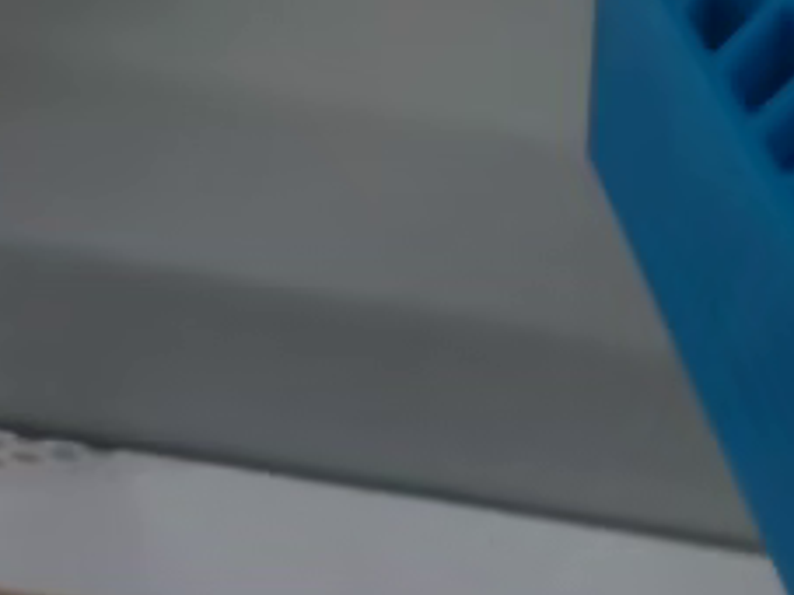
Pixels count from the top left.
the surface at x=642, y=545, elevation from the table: 0 cm
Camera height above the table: 26 cm
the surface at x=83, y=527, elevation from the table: 2 cm
